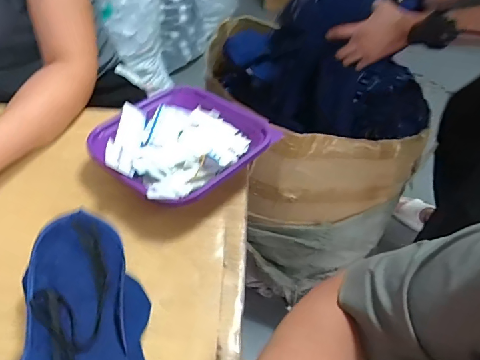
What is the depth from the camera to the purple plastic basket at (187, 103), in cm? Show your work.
Opposite edges: (87, 149), (282, 134)
Actual size across the line of sight ≈ 24.5 cm
Size in pixels = √((282 - 87)² + (149 - 134)²) = 196 px
Focal length ≈ 400 px
Distance from the camera = focal length × actual size / size in pixels = 400 × 24.5 / 196 = 50.0 cm
